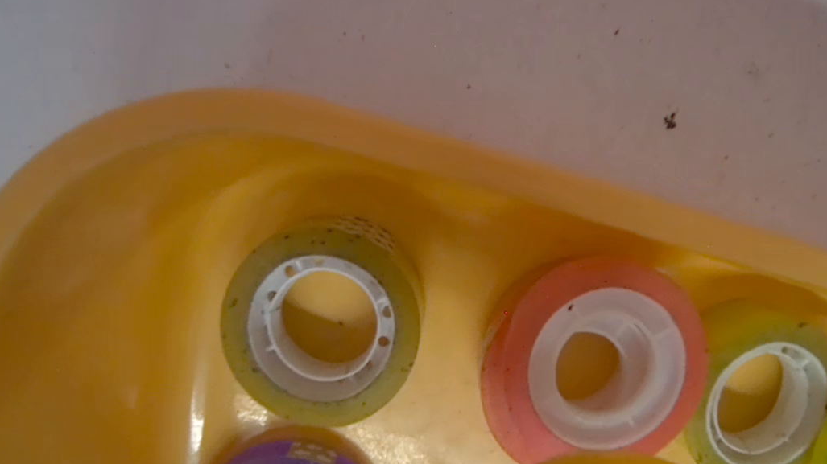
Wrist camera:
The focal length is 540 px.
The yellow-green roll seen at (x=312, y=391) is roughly 0.048 metres across.
